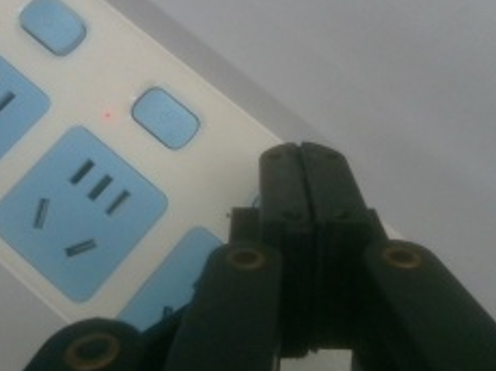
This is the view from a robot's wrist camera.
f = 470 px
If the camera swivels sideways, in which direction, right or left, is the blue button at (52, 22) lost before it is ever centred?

right

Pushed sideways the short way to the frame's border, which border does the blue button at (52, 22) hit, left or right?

left

